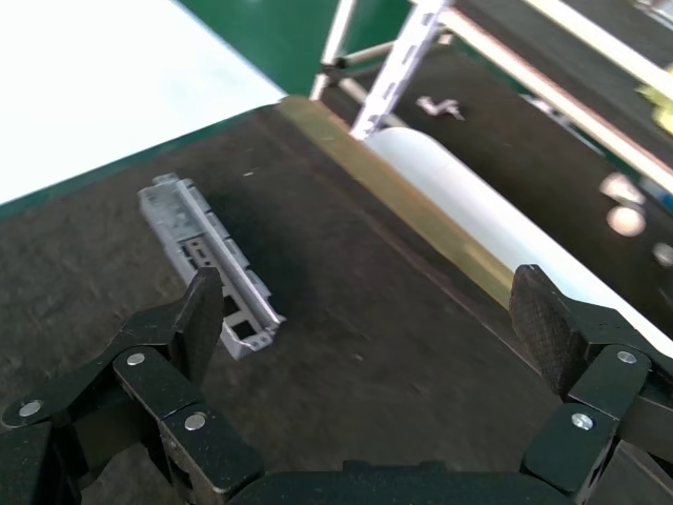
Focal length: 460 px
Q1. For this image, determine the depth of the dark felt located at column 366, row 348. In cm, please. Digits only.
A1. 31.0

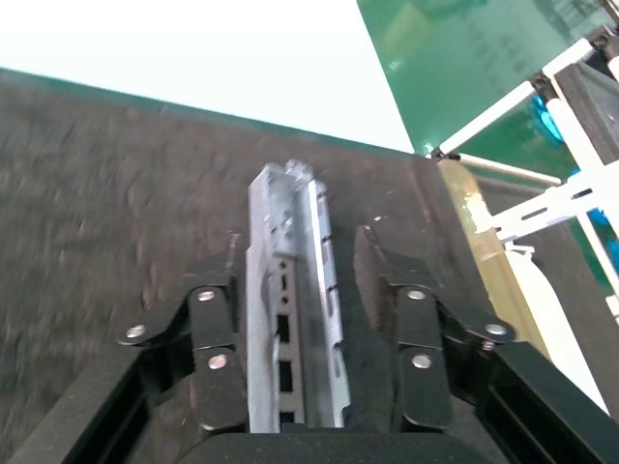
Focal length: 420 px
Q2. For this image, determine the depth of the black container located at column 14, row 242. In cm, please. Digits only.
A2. 14.1

